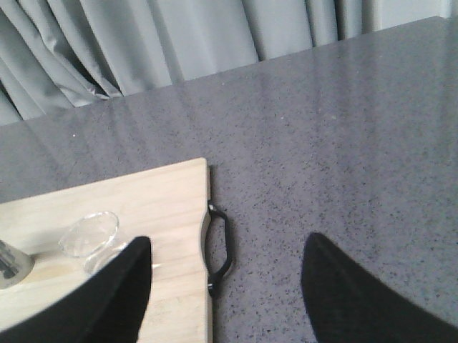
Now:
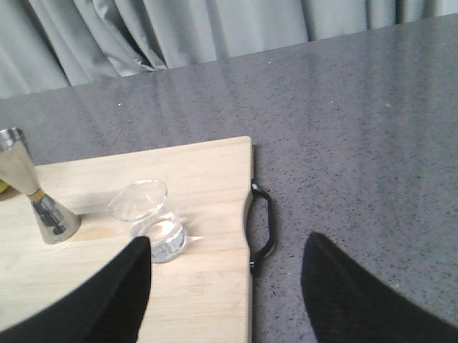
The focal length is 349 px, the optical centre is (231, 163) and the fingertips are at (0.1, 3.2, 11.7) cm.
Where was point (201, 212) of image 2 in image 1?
[158, 239]
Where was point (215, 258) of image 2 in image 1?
[173, 284]
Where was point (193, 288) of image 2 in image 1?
[152, 317]
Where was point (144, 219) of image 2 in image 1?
[97, 252]
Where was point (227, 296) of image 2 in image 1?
[186, 321]
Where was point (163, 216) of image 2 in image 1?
[118, 248]
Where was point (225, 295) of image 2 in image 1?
[184, 321]
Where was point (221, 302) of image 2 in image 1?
[180, 328]
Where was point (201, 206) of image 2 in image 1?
[158, 232]
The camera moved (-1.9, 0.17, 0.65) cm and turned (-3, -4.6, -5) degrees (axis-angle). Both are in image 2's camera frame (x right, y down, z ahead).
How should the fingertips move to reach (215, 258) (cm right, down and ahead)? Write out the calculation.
Same point in image 1: (173, 284)
Lens distortion: small
Without the rotation = (173, 284) rotated by (3, 4.6, 5) degrees = (193, 259)
Shift in x = 193 − 215 = -22 px
Pixels from centre = 193 − 231 = -38 px
Depth = (focal length × move right − pixels from centre × move ahead) / shift = (349 × (-1.9) − (-38) × 0.65) / (-22) = (-663.1 − (-24.7)) / (-22) = -638.4 / (-22) = 29.0 cm
Right of the camera = (x − centre x) × depth / focal length = (215 − 231) × 29.0 / 349 = -1.3 cm
Down from the camera = (y − centre y) × depth / focal length = (258 − 163) × 29.0 / 349 = 7.9 cm
Offset = (right, down, depth) − fingertips = (-1.3, 7.9, 29.0) − (0.1, 3.2, 11.7) = (-1.4, 4.7, 17.3) cm
If I closed now, would that point be between the fingertips? no
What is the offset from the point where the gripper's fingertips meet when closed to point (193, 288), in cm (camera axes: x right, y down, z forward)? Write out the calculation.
Same point in image 1: (152, 317)
Lens distortion: small
Without the rotation = (152, 317) rotated by (3, 4.6, 5) degrees = (170, 287)
Shift in x = 170 − 193 = -23 px
Pixels from centre = 170 − 231 = -61 px
Depth = (focal length × move right − pixels from centre × move ahead) / shift = (349 × (-1.9) − (-61) × 0.65) / (-23) = (-663.1 − (-39.65)) / (-23) = -623.45 / (-23) = 27.1 cm
Right of the camera = (x − centre x) × depth / focal length = (193 − 231) × 27.1 / 349 = -3.0 cm
Down from the camera = (y − centre y) × depth / focal length = (288 − 163) × 27.1 / 349 = 9.7 cm
Offset = (right, down, depth) − fingertips = (-3.0, 9.7, 27.1) − (0.1, 3.2, 11.7) = (-3.1, 6.5, 15.4) cm
If I closed now, would that point be between the fingertips? no
